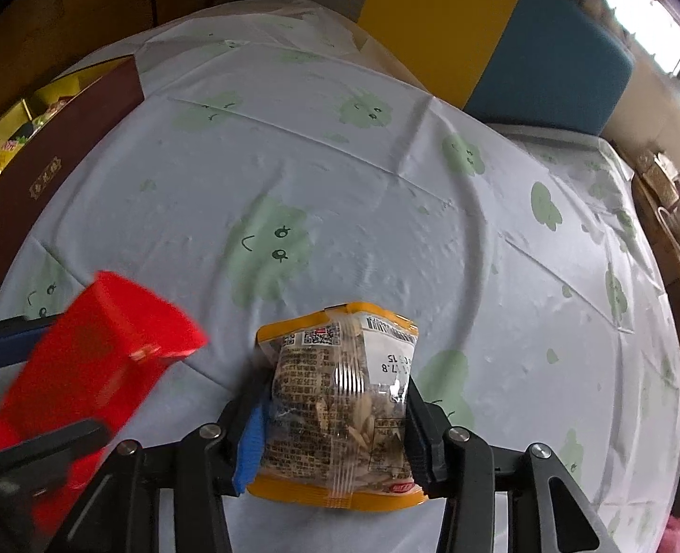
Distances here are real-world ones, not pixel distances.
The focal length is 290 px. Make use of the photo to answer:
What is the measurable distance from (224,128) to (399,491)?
0.24 meters

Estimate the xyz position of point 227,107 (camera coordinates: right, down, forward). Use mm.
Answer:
(-91, -142, 199)

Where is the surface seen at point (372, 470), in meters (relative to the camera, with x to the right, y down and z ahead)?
(0.012, 0.068, 0.085)

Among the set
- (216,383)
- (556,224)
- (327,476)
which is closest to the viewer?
(327,476)

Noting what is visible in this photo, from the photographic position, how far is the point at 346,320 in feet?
0.37

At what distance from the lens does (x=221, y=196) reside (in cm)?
15.6

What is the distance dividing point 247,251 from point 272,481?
0.355ft

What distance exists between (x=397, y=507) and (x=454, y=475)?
0.147ft

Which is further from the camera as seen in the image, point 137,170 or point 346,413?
point 137,170

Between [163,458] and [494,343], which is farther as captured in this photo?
[494,343]

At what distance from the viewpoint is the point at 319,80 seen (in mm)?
244

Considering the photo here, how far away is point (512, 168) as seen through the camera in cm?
24.0

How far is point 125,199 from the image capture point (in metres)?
0.14

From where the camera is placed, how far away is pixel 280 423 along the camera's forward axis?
0.298 ft

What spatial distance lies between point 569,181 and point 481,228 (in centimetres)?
51.3

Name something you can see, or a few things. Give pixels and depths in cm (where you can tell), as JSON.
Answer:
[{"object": "white tablecloth", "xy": [382, 197], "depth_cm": 18.0}, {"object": "box", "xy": [52, 159]}]

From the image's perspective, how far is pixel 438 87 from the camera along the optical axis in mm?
644

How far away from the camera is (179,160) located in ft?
0.54
